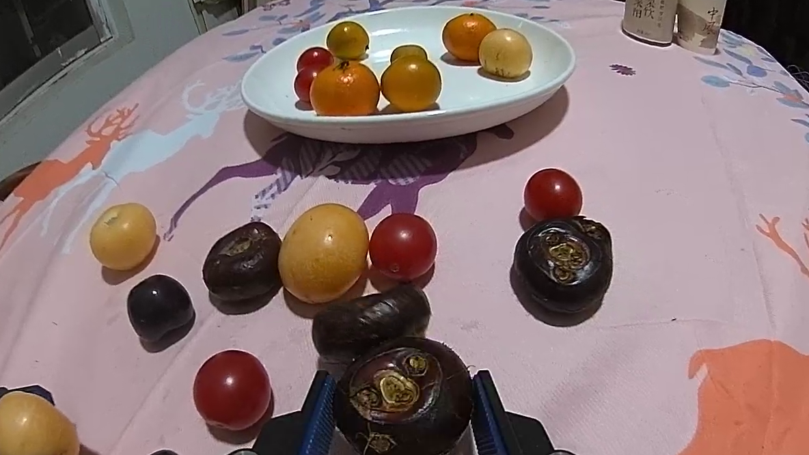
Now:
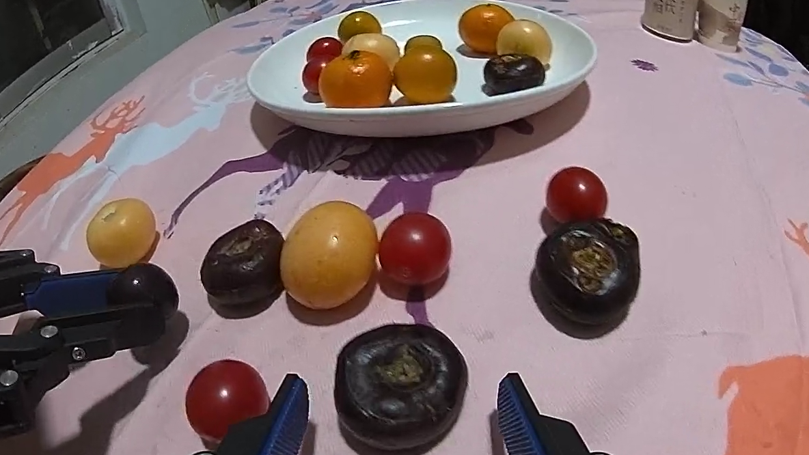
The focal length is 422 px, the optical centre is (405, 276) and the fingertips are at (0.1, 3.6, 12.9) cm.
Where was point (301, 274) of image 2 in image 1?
[299, 271]
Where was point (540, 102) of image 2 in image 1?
[520, 107]
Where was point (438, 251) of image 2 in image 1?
[424, 249]
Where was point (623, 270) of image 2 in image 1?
[596, 263]
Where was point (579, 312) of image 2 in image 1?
[555, 302]
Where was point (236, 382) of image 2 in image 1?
[240, 371]
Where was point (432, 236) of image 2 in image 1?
[419, 234]
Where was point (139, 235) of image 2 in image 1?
[141, 238]
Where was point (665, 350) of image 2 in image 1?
[637, 336]
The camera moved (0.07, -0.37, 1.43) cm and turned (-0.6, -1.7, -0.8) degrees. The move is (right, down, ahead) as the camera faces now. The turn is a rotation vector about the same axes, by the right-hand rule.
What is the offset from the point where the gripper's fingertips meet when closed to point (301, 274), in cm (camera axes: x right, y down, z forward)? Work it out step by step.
Match in image 1: (299, 271)
Lens distortion: small
With the camera's turn undone = (299, 271) rotated by (0.6, 1.7, 0.8) degrees = (312, 265)
Parallax in x = 312 - 301 = 11 px
Pixels from centre = 312 - 405 = -93 px
Depth = (focal length * move right - pixels from centre * move ahead) / parallax = (422 * 0.07 - (-93) * 1.43) / 11 = (29.54 - (-132.99)) / 11 = 162.53 / 11 = 14.8 cm
Right of the camera = (x - centre x) * depth / focal length = (301 - 405) * 14.8 / 422 = -3.6 cm
Down from the camera = (y - centre y) * depth / focal length = (274 - 276) * 14.8 / 422 = -0.1 cm
From the fingertips = (right, down, depth) - fingertips = (-3.6, -0.1, 14.8) - (0.1, 3.6, 12.9) = (-3.7, -3.7, 1.9) cm
Between the fingers? no
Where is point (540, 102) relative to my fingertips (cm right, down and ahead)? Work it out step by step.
Match in image 1: (520, 107)
Lens distortion: too large to triangulate
Depth ~ 20.7 cm
Right of the camera ~ 7.3 cm
Down from the camera ~ -9.5 cm
From the fingertips = (right, down, depth) - fingertips = (7.3, -9.5, 20.7) - (0.1, 3.6, 12.9) = (7.2, -13.1, 7.8) cm
Between the fingers? no
